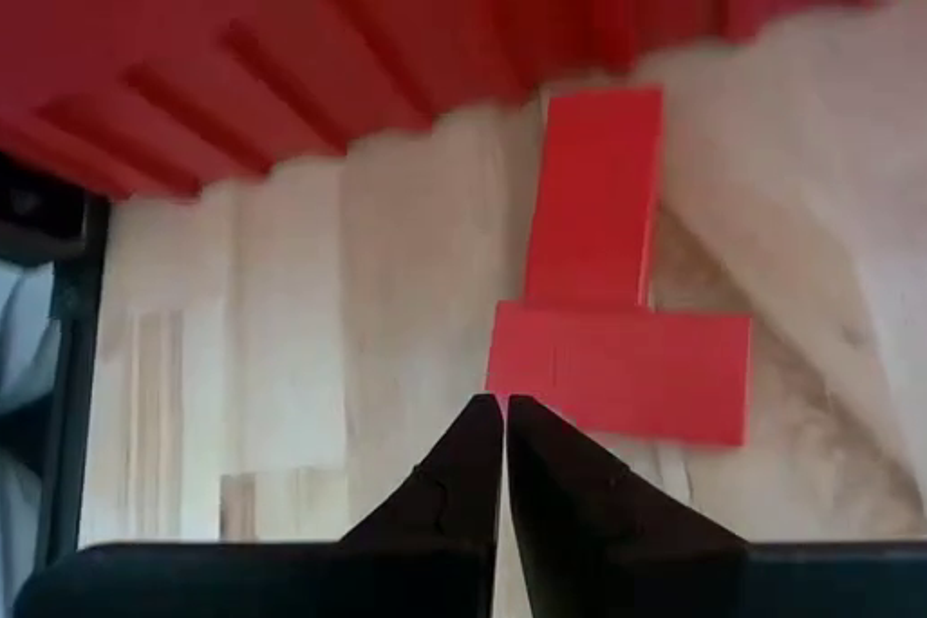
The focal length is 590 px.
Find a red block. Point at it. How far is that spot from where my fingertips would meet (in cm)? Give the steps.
Where the fingertips would meet: pixel (514, 425), depth ≈ 10.9 cm
Red block: pixel (638, 371), depth ≈ 13.3 cm
Forward = object depth - fingertip depth = 13.3 - 10.9 = 2.4 cm
Right of the fingertips ≈ 3.1 cm
Down from the fingertips ≈ -0.8 cm
Straight-line distance = √(forward² + right² + down²) = √(2.4² + 3.1² + (-0.8)²) = 4.0 cm
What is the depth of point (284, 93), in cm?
16.2
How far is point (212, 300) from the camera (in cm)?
20.7
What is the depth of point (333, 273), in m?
0.19
